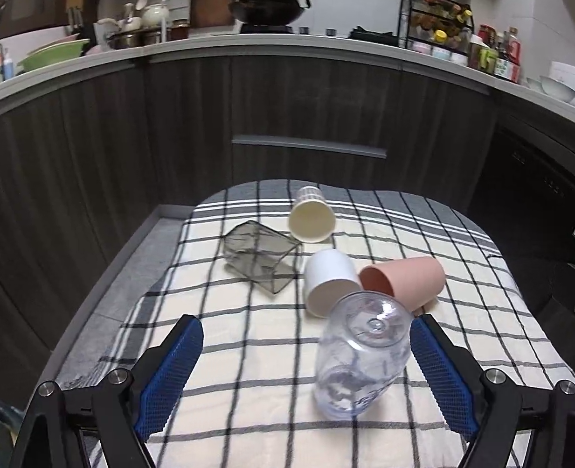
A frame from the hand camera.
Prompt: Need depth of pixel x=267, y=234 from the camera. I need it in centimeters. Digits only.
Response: 38.4

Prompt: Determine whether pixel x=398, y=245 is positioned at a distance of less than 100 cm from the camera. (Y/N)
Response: Y

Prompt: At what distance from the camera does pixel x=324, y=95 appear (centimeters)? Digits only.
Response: 92.4

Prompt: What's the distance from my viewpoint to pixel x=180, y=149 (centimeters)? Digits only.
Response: 111.8

